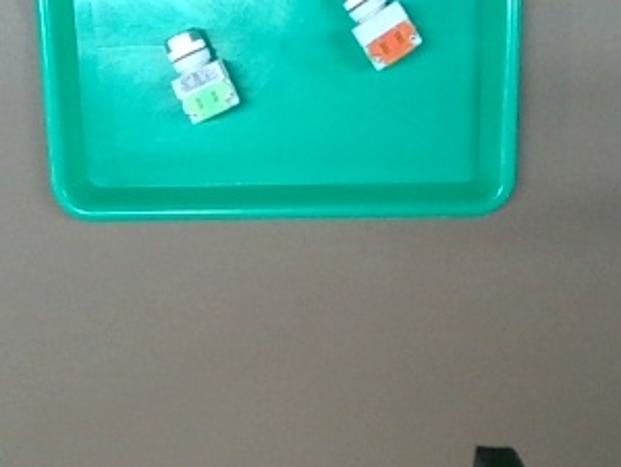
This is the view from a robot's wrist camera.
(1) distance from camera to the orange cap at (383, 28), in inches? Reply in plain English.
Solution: The estimated depth of the orange cap at (383, 28) from the camera is 21.5 inches.
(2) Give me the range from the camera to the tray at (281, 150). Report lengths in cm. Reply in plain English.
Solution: The tray at (281, 150) sits 60.1 centimetres from the camera.
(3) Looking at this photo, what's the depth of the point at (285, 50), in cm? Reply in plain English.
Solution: The estimated depth of the point at (285, 50) from the camera is 58.1 centimetres.
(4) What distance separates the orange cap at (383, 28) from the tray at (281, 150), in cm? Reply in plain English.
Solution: From the orange cap at (383, 28) to the tray at (281, 150) it is 11.9 centimetres.
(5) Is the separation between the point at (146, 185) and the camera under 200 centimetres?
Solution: yes
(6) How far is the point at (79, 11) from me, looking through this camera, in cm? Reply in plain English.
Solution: The point at (79, 11) appears at a camera distance of 57.4 centimetres.
